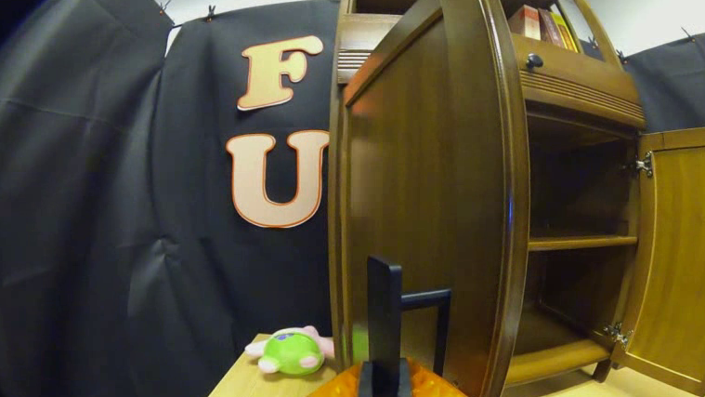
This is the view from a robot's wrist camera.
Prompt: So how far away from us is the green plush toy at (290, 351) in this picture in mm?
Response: 577 mm

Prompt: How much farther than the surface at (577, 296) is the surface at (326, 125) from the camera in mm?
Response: 364 mm

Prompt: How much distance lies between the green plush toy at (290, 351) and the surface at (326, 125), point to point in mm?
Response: 715 mm

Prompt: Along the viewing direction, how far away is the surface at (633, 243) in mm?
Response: 348 mm

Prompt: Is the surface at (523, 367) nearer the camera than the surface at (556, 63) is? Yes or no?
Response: no

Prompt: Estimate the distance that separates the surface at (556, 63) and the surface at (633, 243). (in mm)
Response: 384 mm

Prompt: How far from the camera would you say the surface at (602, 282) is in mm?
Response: 440 mm

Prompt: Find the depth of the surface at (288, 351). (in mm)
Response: 576 mm

